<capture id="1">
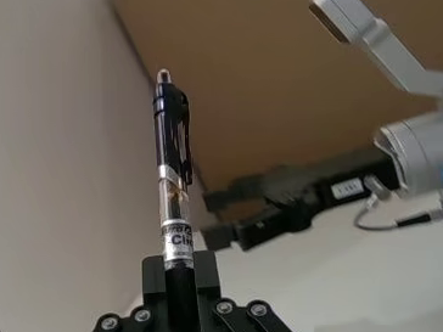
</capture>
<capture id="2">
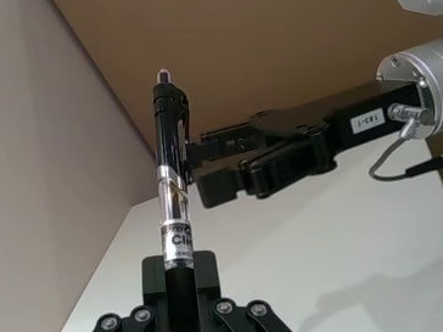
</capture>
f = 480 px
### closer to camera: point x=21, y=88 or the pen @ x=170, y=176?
pen @ x=170, y=176

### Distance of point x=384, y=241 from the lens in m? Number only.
0.490

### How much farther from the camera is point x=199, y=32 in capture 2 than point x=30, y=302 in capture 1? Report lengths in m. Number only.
0.134

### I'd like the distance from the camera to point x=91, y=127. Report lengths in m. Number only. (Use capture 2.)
0.797

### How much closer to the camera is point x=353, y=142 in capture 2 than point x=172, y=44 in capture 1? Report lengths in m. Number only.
0.557

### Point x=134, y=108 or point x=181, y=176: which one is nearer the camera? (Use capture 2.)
point x=181, y=176

